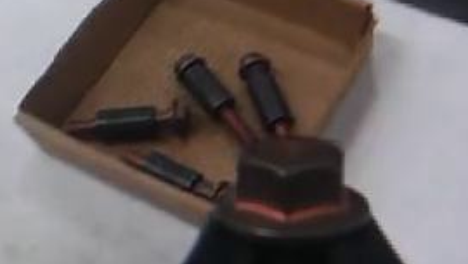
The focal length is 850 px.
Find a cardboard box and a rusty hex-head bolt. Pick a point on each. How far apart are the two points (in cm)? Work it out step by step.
Cardboard box: pixel (207, 2), depth ≈ 56.6 cm
Rusty hex-head bolt: pixel (286, 176), depth ≈ 10.7 cm
Difference in the image plane ≈ 6.8 cm
Depth difference = 56.6 - 10.7 = 45.9 cm
Total distance = sqrt(difference in the image plane^2 + depth difference^2) = sqrt(6.8^2 + 45.9^2) = 46.4 cm
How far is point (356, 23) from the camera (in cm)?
51.2
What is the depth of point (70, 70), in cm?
51.5
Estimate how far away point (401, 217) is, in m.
0.46
